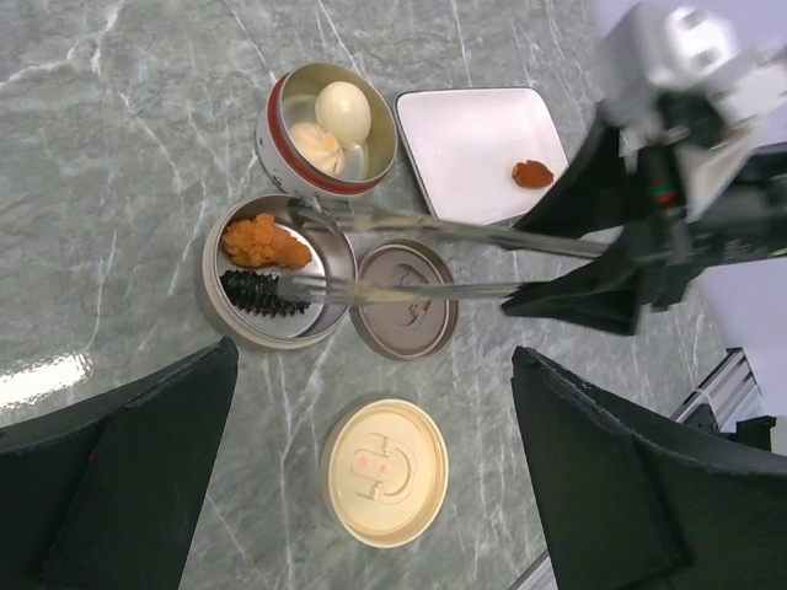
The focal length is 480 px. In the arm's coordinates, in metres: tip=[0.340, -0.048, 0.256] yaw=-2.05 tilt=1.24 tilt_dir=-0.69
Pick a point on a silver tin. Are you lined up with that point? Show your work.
Silver tin: pixel (212, 307)
Going straight down, the gripper lands at: (207, 405)
Error right in the image ≈ -0.012 m
Error up in the image ≈ 0.062 m
Image right, in the arm's axes = (cos(yaw), sin(yaw)) = (cos(-2.05), sin(-2.05)) = (-0.461, -0.887)
Image up, in the arm's axes = (-sin(yaw), cos(yaw)) = (0.887, -0.461)
Move = error right × image right + error up × image up = -0.012 × (-0.461, -0.887) + 0.062 × (0.887, -0.461) = (0.061, -0.018) m
New position = tip + move = (0.340, -0.048) + (0.061, -0.018) = (0.401, -0.066) m
Length of the move = √(0.061² + (-0.018)²) = 0.064 m
Lined up (within 0.02 m)? 0.064 ≥ 0.02, so no
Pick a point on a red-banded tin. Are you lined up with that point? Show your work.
Red-banded tin: pixel (273, 138)
Going straight down, the gripper lands at: (207, 405)
Error right in the image ≈ 0.016 m
Error up in the image ≈ 0.204 m
Image right, in the arm's axes = (cos(yaw), sin(yaw)) = (cos(-2.05), sin(-2.05)) = (-0.461, -0.887)
Image up, in the arm's axes = (-sin(yaw), cos(yaw)) = (0.887, -0.461)
Move = error right × image right + error up × image up = 0.016 × (-0.461, -0.887) + 0.204 × (0.887, -0.461) = (0.174, -0.108) m
New position = tip + move = (0.340, -0.048) + (0.174, -0.108) = (0.514, -0.156) m
Length of the move = √(0.174² + (-0.108)²) = 0.205 m
Lined up (within 0.02 m)? 0.205 ≥ 0.02, so no
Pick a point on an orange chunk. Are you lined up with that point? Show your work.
Orange chunk: pixel (262, 241)
Going straight down, the gripper lands at: (207, 405)
Error right in the image ≈ 0.015 m
Error up in the image ≈ 0.116 m
Image right, in the arm's axes = (cos(yaw), sin(yaw)) = (cos(-2.05), sin(-2.05)) = (-0.461, -0.887)
Image up, in the arm's axes = (-sin(yaw), cos(yaw)) = (0.887, -0.461)
Move = error right × image right + error up × image up = 0.015 × (-0.461, -0.887) + 0.116 × (0.887, -0.461) = (0.096, -0.067) m
New position = tip + move = (0.340, -0.048) + (0.096, -0.067) = (0.436, -0.115) m
Length of the move = √(0.096² + (-0.067)²) = 0.117 m
Lined up (within 0.02 m)? 0.117 ≥ 0.02, so no
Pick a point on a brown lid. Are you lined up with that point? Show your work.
Brown lid: pixel (401, 330)
Going straight down, the gripper lands at: (207, 405)
Error right in the image ≈ 0.162 m
Error up in the image ≈ 0.077 m
Image right, in the arm's axes = (cos(yaw), sin(yaw)) = (cos(-2.05), sin(-2.05)) = (-0.461, -0.887)
Image up, in the arm's axes = (-sin(yaw), cos(yaw)) = (0.887, -0.461)
Move = error right × image right + error up × image up = 0.162 × (-0.461, -0.887) + 0.077 × (0.887, -0.461) = (-0.006, -0.179) m
New position = tip + move = (0.340, -0.048) + (-0.006, -0.179) = (0.334, -0.227) m
Length of the move = √((-0.006)² + (-0.179)²) = 0.179 m
Lined up (within 0.02 m)? 0.179 ≥ 0.02, so no
